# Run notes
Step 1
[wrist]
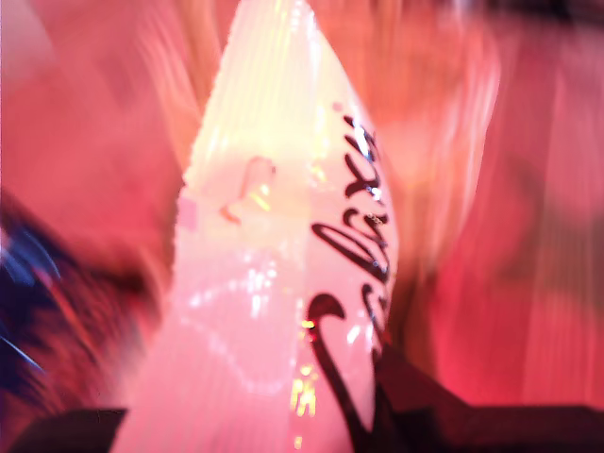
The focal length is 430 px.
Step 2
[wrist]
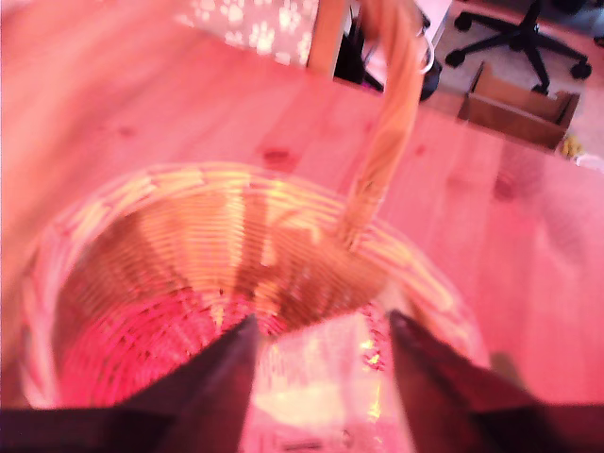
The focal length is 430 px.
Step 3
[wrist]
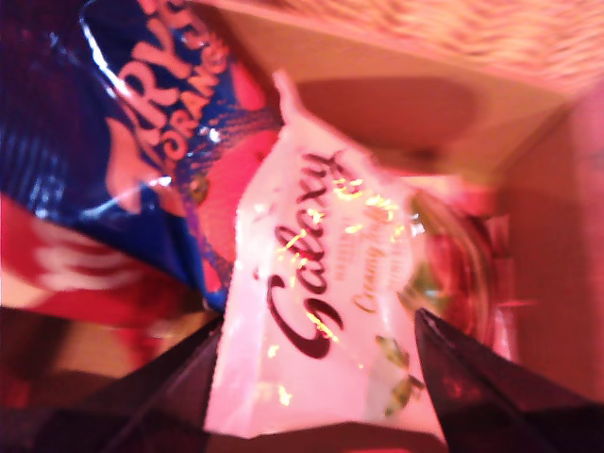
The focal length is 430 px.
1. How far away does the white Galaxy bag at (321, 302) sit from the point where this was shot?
About 14.1 centimeters
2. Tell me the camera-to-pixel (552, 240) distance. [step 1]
About 31.7 centimeters
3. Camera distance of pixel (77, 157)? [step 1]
About 36.3 centimeters
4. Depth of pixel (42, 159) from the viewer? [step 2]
About 37.7 centimeters
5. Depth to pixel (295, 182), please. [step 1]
About 8.5 centimeters
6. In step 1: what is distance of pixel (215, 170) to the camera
About 8.5 centimeters
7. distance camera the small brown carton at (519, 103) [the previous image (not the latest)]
About 154.5 centimeters
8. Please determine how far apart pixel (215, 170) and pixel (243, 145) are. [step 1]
About 0.8 centimeters
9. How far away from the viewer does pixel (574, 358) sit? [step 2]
About 32.7 centimeters
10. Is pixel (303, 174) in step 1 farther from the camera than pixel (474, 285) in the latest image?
No
